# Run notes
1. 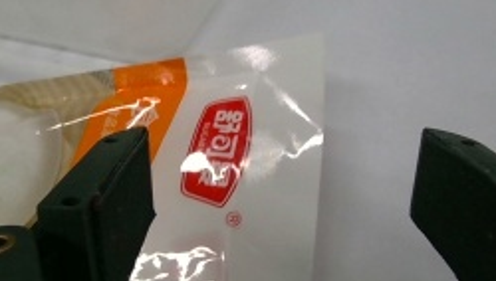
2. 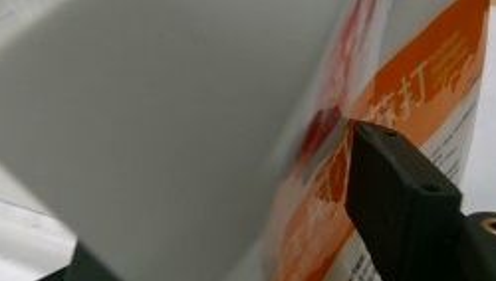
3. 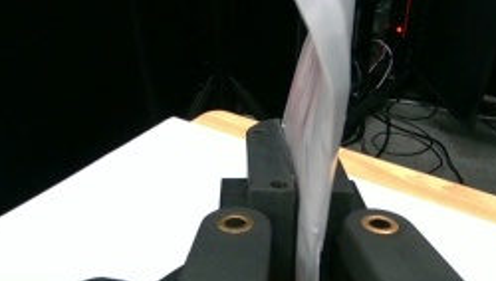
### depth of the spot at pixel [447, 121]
1.844 m

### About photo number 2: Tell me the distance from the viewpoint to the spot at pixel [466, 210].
0.228 m

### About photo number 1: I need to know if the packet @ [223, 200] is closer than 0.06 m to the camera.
no

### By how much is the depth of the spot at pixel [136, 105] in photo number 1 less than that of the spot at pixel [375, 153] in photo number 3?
1.487 m

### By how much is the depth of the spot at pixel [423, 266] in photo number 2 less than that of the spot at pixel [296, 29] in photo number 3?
1.379 m

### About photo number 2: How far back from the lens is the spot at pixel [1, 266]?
0.228 m

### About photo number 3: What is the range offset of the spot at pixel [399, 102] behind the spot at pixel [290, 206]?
1.929 m

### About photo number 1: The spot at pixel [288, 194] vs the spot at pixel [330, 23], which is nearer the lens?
the spot at pixel [288, 194]

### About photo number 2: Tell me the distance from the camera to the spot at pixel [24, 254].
0.232 m

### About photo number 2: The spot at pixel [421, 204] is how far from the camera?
0.070 m

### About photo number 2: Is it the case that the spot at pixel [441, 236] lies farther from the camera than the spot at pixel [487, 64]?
no

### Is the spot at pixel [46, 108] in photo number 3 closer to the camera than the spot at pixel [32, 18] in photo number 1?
no

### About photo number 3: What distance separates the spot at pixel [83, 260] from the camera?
0.358 m

